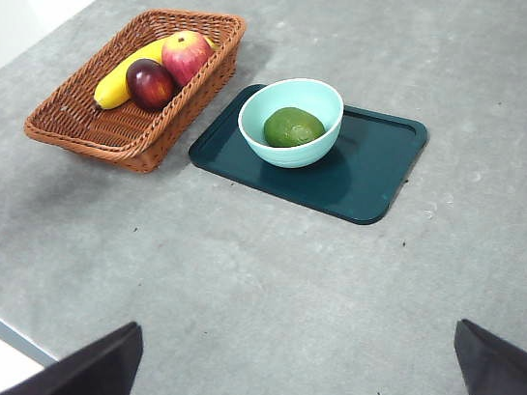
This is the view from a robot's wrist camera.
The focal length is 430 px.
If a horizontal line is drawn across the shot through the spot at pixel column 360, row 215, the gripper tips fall below it.
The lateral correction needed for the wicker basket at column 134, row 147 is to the left.
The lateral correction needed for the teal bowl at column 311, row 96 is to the right.
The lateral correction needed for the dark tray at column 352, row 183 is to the right.
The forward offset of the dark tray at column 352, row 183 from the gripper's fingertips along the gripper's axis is 37 cm.
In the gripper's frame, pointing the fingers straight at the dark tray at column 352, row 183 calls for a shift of 6 cm right and 6 cm down.
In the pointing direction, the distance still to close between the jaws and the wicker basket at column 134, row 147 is 39 cm.
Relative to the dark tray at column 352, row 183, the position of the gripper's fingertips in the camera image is lower.
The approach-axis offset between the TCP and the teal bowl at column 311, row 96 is 43 cm.
